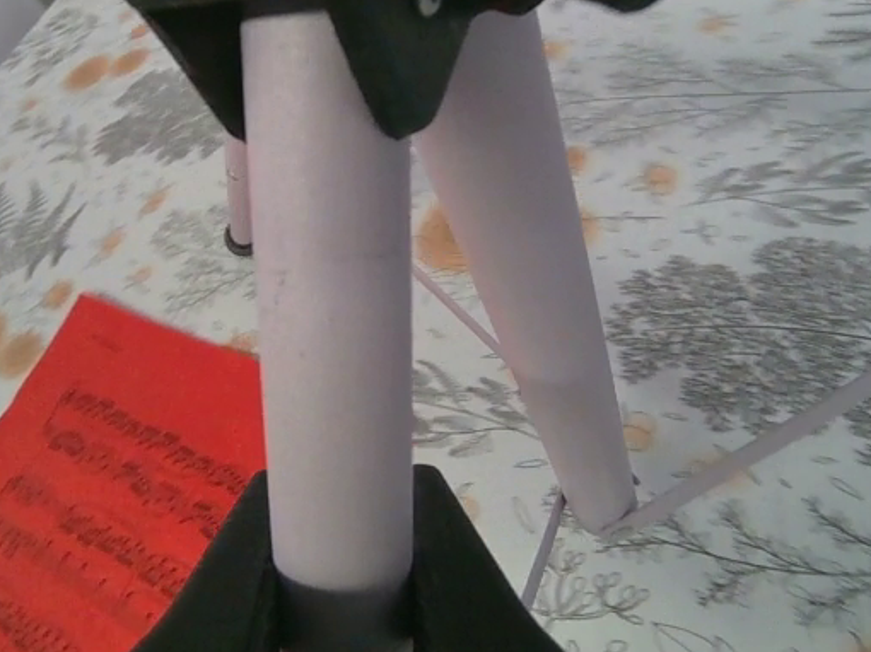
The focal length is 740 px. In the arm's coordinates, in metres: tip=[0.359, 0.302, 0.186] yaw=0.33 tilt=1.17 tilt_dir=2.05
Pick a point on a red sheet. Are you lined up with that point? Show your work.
Red sheet: at (41, 570)
Going straight down, the gripper lands: below the image
Error right in the image ≈ -0.213 m
Error up in the image ≈ 0.064 m
Image right, in the arm's axes = (cos(yaw), sin(yaw)) = (cos(0.33), sin(0.33)) = (0.946, 0.324)
Image up, in the arm's axes = (-sin(yaw), cos(yaw)) = (-0.324, 0.946)
Move = error right * image right + error up * image up = -0.213 * (0.946, 0.324) + 0.064 * (-0.324, 0.946) = (-0.222, -0.008) m
New position = tip + move = (0.359, 0.302) + (-0.222, -0.008) = (0.137, 0.294) m
Distance to move = sqrt((-0.222)^2 + (-0.008)^2) = 0.222 m
Lined up (within 0.02 m)? 0.222 >= 0.02, so no
